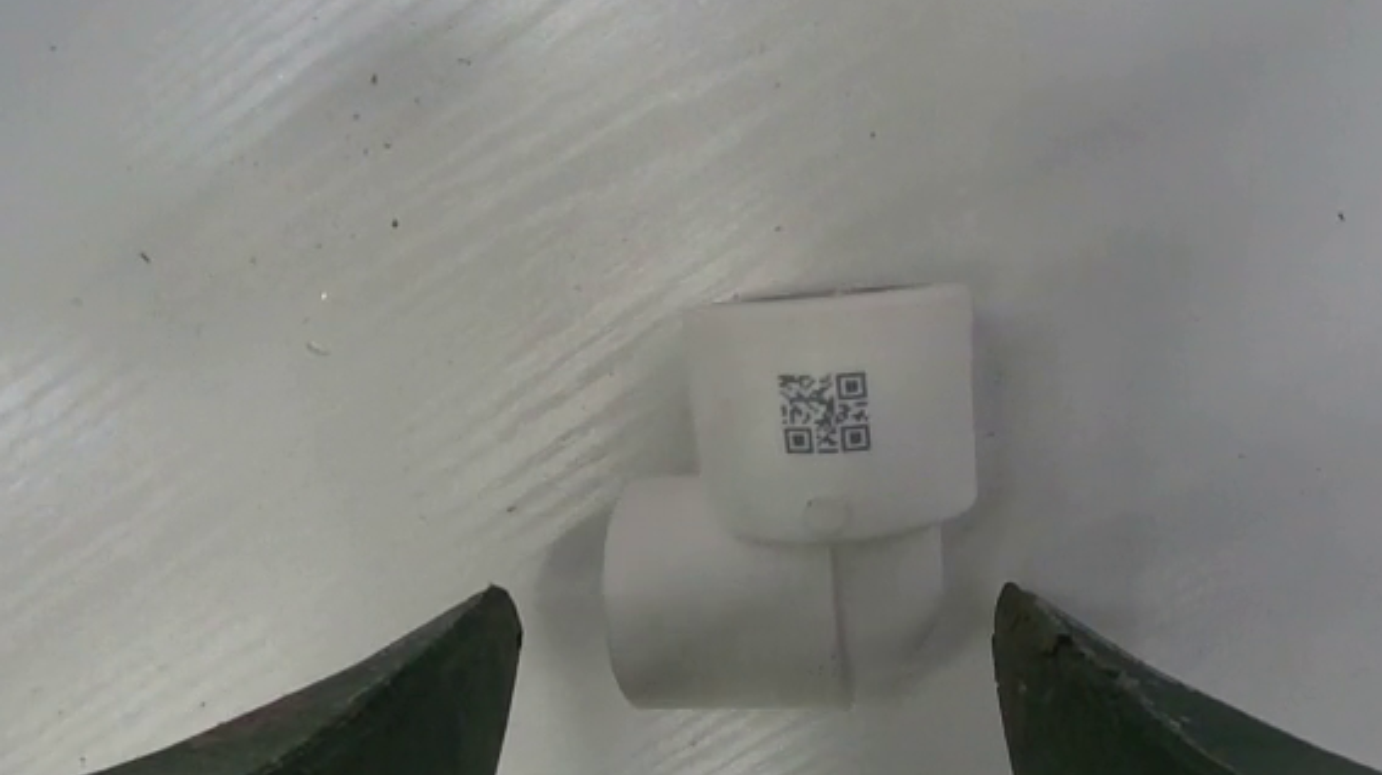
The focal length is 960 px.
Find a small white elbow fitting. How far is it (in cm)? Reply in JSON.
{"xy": [771, 576], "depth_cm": 12.9}
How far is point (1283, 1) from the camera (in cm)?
12.7
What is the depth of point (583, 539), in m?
0.155
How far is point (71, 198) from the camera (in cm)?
15.2
